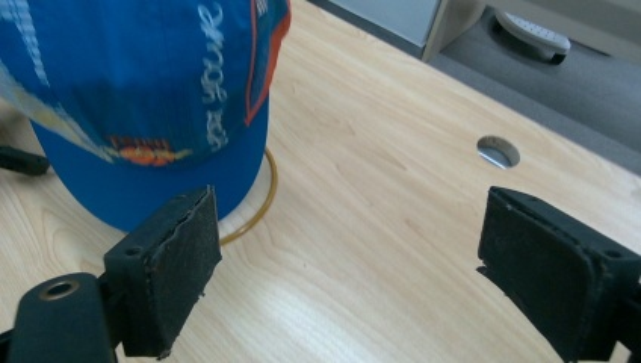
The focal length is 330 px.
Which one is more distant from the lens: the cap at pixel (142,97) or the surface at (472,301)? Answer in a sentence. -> Of the cap at pixel (142,97) and the surface at (472,301), the camera is farther from the surface at (472,301).
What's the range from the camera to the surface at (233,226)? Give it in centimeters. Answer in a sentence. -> In camera coordinates, the surface at (233,226) has a depth of 30.0 cm.
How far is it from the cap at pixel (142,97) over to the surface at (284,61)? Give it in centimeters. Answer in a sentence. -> The actual distance between the cap at pixel (142,97) and the surface at (284,61) is close to 33.7 cm.
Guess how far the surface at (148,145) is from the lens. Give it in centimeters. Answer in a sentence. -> By my estimate, the surface at (148,145) is 17.5 cm from the camera.
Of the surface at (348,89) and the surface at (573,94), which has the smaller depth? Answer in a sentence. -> Depth-wise, of the surface at (348,89) and the surface at (573,94), the nearer is the surface at (348,89).
